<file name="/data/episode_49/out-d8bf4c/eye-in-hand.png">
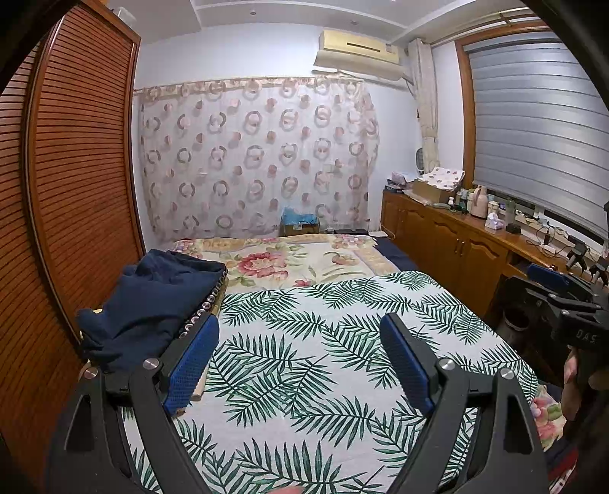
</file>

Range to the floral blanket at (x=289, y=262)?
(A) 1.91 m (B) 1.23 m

B

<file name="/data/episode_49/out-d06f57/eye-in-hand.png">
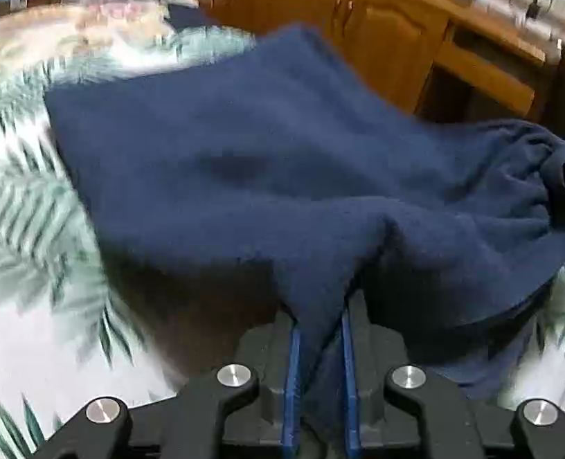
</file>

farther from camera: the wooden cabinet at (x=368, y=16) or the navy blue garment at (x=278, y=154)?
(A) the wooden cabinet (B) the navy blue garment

A

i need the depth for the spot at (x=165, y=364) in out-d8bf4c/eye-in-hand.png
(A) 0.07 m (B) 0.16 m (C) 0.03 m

A

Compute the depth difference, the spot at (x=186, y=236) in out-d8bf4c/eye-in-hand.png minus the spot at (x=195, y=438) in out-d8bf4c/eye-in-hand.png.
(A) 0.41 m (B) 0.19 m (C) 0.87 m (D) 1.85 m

D

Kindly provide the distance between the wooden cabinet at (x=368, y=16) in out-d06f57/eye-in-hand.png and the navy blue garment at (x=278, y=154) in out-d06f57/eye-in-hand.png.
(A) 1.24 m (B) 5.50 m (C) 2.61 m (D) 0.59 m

A

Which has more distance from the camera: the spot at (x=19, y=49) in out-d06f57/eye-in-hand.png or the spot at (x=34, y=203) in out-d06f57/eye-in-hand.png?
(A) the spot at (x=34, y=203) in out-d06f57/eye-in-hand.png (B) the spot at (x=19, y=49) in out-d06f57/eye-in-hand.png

B

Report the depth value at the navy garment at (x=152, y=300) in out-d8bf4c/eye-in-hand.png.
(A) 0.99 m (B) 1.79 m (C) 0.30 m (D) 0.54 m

C

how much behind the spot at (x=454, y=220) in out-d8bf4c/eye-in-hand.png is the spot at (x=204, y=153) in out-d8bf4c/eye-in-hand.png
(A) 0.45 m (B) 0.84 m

A

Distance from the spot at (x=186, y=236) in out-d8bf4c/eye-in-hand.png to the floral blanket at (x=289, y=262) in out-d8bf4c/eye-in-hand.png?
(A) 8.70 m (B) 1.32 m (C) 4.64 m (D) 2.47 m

B

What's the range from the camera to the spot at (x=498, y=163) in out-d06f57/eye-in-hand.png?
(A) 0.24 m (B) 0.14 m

A

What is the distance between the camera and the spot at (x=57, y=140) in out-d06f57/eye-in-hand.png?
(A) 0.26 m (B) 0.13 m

A

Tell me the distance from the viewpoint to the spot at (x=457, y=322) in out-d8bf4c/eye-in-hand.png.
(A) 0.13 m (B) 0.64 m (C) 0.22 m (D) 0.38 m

D

